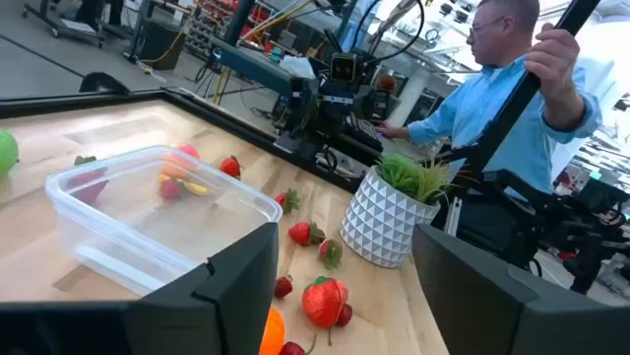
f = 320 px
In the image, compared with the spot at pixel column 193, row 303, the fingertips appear higher.
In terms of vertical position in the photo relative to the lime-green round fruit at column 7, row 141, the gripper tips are further down.
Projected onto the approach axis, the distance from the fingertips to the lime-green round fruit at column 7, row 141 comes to 208 mm.
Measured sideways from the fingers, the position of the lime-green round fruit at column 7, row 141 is 317 mm left.
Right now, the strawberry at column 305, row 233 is 351 mm from the gripper tips.
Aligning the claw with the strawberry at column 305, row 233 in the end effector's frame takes 28 mm left and 169 mm down.
